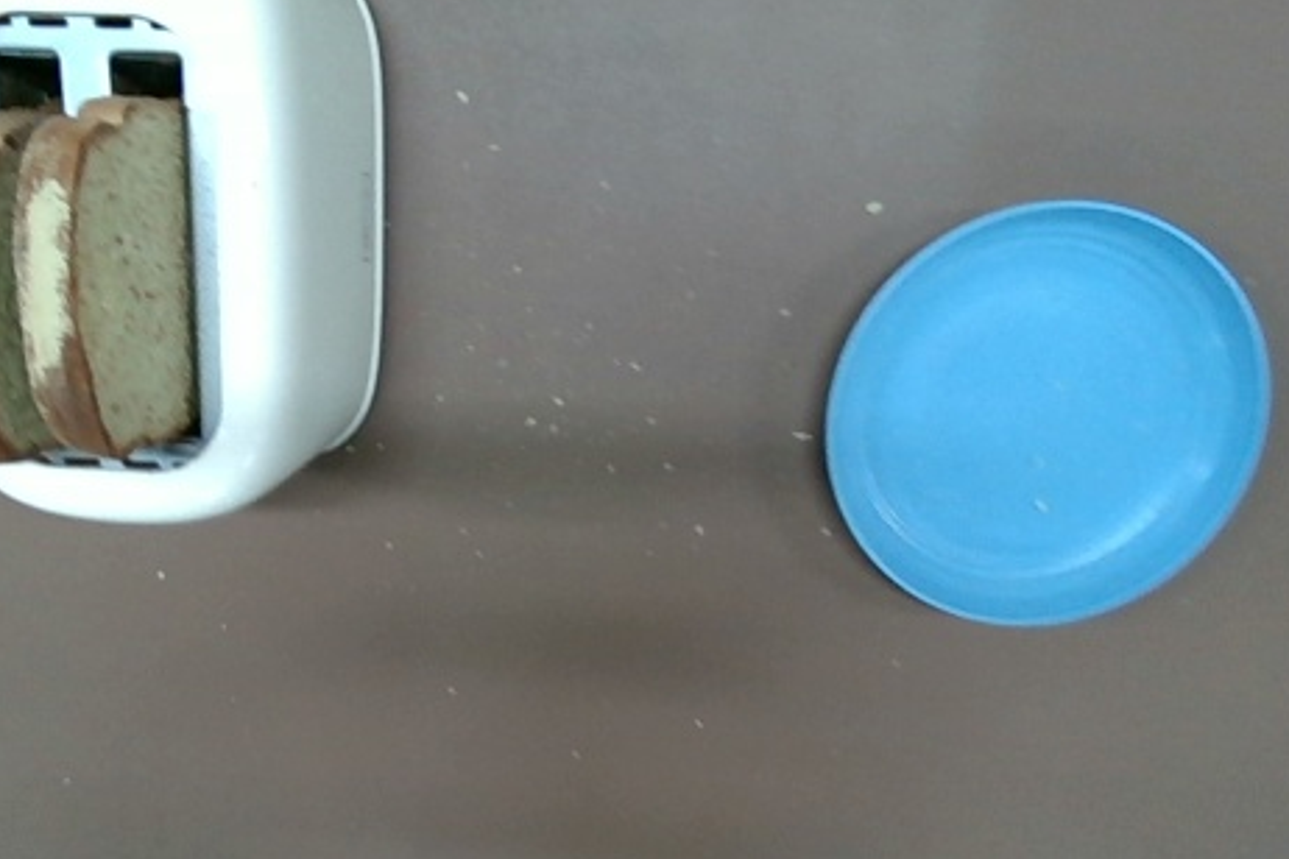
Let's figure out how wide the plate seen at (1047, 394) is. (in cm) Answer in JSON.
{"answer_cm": 19.9}
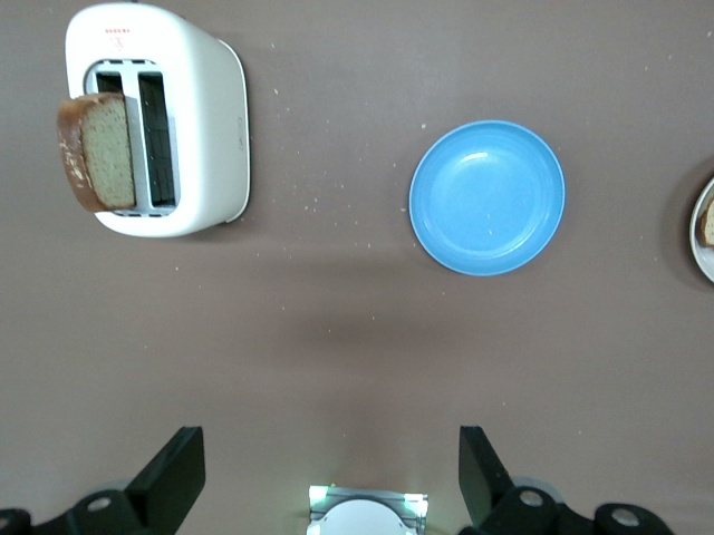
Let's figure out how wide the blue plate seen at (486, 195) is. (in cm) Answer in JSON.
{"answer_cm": 19.7}
